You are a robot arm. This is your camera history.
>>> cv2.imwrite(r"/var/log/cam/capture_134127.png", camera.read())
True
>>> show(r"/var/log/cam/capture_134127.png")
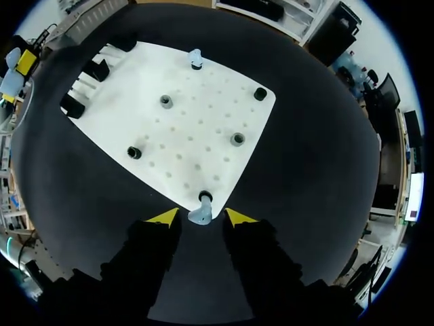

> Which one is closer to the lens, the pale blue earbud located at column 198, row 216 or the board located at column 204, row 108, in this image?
The pale blue earbud
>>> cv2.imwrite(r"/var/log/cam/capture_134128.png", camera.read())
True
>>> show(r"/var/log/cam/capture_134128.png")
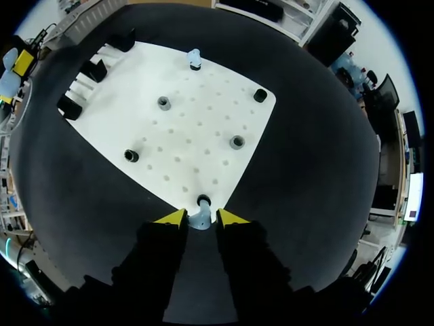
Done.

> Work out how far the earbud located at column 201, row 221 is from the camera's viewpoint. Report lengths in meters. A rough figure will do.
Around 0.10 meters
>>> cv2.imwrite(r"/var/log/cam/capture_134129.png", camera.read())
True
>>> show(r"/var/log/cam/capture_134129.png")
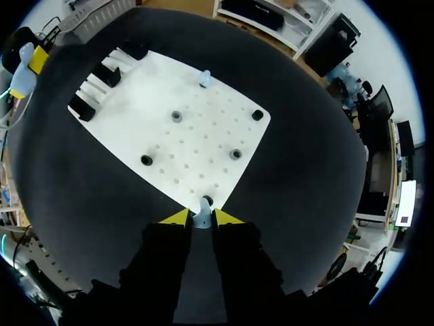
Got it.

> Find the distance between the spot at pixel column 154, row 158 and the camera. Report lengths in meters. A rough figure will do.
Around 0.16 meters
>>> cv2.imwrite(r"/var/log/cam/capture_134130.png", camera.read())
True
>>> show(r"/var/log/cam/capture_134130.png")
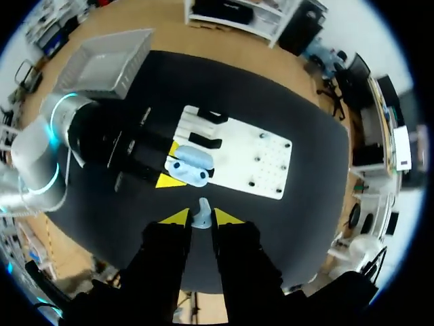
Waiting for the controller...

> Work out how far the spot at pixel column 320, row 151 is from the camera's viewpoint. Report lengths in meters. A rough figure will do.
Around 0.36 meters
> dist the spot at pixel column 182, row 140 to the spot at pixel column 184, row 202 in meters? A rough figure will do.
Around 0.14 meters
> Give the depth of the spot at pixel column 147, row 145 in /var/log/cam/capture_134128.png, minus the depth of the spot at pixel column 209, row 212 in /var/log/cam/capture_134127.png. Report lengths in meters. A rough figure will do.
0.03 meters
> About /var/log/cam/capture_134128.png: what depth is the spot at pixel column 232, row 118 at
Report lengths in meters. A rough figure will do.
Around 0.14 meters
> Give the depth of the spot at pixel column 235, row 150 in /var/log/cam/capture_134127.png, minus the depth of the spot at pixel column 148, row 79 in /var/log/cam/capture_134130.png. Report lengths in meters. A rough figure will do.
-0.19 meters
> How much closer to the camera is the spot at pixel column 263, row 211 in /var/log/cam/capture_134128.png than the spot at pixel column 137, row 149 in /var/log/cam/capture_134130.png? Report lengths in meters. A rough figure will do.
0.17 meters
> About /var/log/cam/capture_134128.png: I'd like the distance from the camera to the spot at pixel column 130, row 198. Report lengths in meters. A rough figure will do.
Around 0.13 meters
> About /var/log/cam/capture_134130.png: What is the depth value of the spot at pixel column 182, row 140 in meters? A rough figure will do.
Around 0.32 meters
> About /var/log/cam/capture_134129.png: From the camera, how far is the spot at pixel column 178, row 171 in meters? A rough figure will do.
Around 0.16 meters
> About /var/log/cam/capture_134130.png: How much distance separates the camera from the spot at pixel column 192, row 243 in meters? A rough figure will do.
Around 0.30 meters
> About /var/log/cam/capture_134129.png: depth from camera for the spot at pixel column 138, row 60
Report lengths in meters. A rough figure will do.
Around 0.17 meters
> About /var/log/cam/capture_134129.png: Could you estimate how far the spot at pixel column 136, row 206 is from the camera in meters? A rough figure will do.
Around 0.15 meters
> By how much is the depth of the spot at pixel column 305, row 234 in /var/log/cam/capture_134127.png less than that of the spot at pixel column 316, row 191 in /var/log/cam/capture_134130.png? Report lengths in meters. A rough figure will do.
0.21 meters
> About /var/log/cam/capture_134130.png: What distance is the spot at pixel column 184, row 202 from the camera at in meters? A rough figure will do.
Around 0.31 meters
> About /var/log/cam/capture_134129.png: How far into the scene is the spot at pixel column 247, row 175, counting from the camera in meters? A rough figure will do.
Around 0.17 meters
